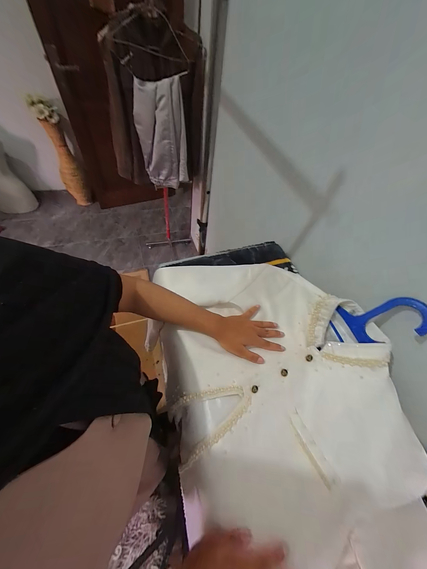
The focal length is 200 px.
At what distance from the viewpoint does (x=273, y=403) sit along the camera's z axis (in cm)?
38.1

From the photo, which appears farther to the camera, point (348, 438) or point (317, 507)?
point (348, 438)

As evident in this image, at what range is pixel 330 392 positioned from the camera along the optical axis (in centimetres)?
37.7

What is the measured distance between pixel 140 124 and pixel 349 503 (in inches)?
54.10

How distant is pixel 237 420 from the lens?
354mm

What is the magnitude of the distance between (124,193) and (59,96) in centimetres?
74.8

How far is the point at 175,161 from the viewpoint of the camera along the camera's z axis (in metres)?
1.083

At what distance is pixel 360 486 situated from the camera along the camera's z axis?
0.306 meters

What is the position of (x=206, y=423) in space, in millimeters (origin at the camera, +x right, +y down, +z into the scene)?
(-13, 244, 348)

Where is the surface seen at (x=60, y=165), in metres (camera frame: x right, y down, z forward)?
(-1.277, -0.992, 1.660)

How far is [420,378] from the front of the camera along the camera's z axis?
37.7 cm

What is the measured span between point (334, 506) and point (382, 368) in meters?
0.229

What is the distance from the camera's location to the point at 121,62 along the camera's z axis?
0.766 m

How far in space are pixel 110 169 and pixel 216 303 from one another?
5.893 feet

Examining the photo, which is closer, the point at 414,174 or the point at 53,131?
the point at 414,174

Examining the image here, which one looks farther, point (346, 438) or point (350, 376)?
point (350, 376)

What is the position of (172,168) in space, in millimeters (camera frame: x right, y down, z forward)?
(-229, -651, 1113)

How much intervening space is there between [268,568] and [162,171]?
1353 mm

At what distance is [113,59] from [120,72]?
1.47 inches

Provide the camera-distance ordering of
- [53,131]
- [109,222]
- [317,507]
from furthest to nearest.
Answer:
[109,222], [53,131], [317,507]

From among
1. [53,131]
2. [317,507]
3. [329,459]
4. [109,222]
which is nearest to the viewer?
[317,507]

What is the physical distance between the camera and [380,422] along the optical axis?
34.2 centimetres

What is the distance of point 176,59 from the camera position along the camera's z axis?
0.755 meters
